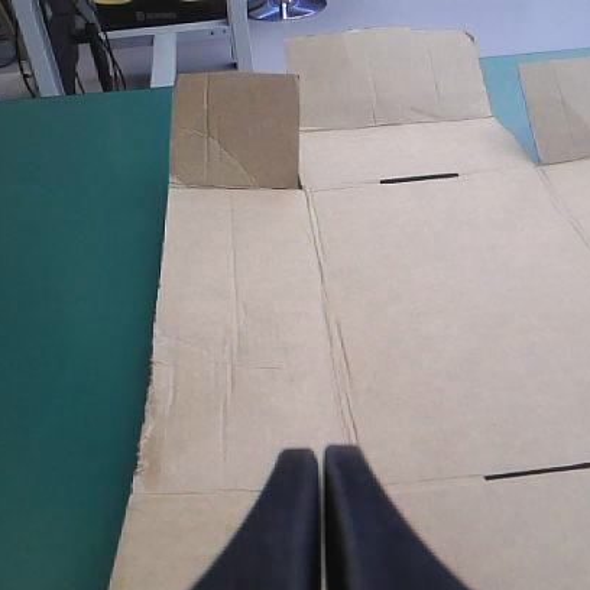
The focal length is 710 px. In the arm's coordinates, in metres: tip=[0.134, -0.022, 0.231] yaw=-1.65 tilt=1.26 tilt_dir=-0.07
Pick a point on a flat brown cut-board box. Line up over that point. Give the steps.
Flat brown cut-board box: at (490, 331)
Where the gripper would land: below the image
Offset right in the image ~ 0.091 m
Offset up in the image ~ 0.215 m
Image right, in the arm's axes = (cos(yaw), sin(yaw)) = (cos(-1.65), sin(-1.65)) = (-0.079, -0.997)
Image up, in the arm's axes = (-sin(yaw), cos(yaw)) = (0.997, -0.079)
Move = offset right * image right + offset up * image up = 0.091 * (-0.079, -0.997) + 0.215 * (0.997, -0.079) = (0.207, -0.108) m
Target = tip + move = (0.134, -0.022) + (0.207, -0.108) = (0.341, -0.130) m
Length of the move = sqrt(0.207**2 + (-0.108)**2) = 0.233 m
Already lined up (within 0.02 m)? 0.233 >= 0.02, so no
